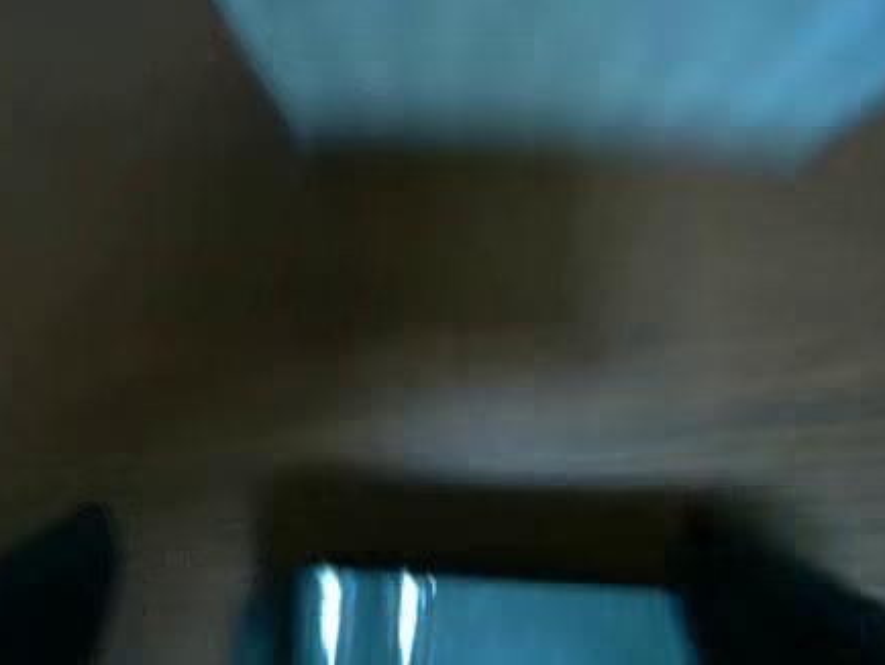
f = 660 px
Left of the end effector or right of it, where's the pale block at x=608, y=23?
Right.
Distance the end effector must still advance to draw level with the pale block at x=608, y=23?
13.0 cm.
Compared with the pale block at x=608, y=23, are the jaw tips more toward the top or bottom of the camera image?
Bottom.
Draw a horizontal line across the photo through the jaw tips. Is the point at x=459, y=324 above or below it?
Above.
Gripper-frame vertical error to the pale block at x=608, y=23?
6.3 cm up.
